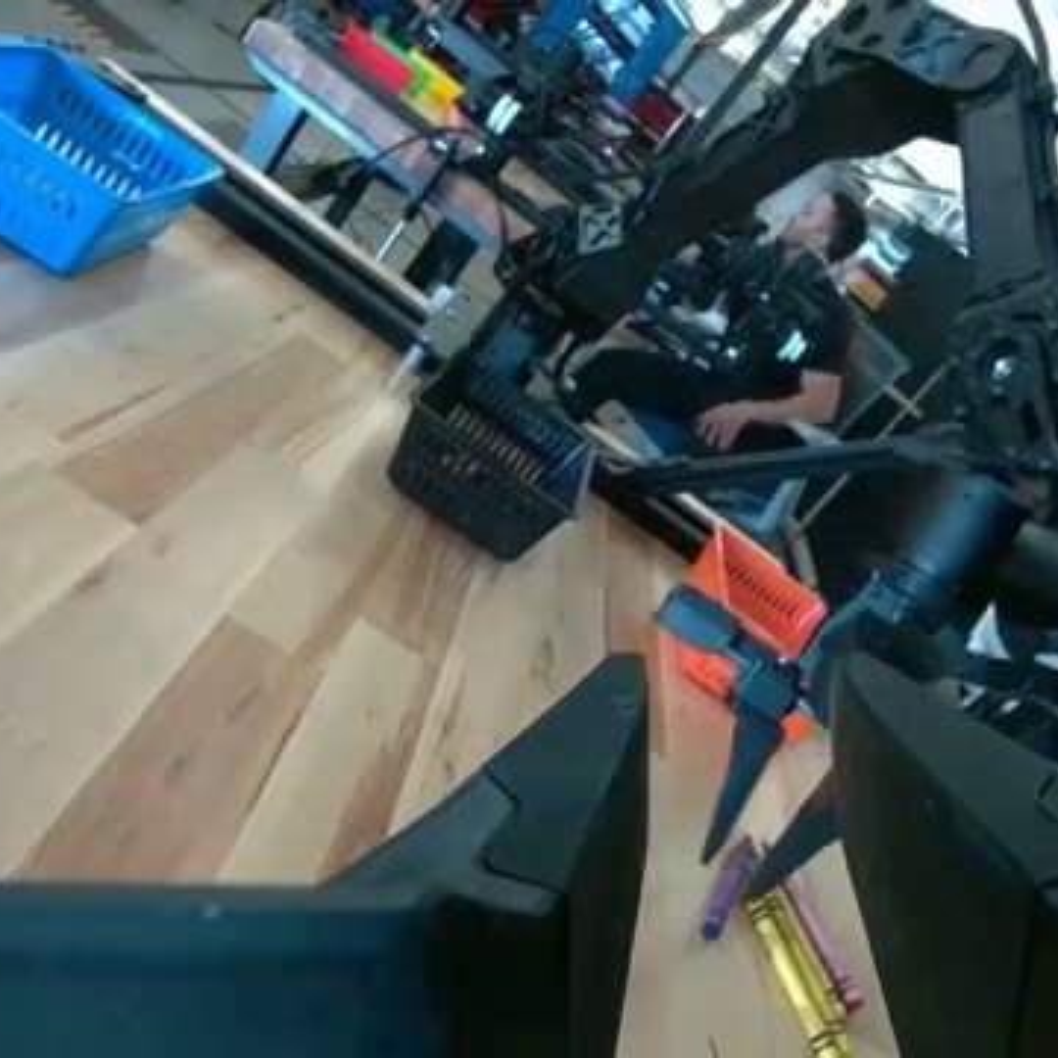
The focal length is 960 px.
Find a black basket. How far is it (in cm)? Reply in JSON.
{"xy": [492, 465], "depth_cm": 52.8}
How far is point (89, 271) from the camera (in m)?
0.496
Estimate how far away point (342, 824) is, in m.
0.322
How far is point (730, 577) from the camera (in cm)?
72.3
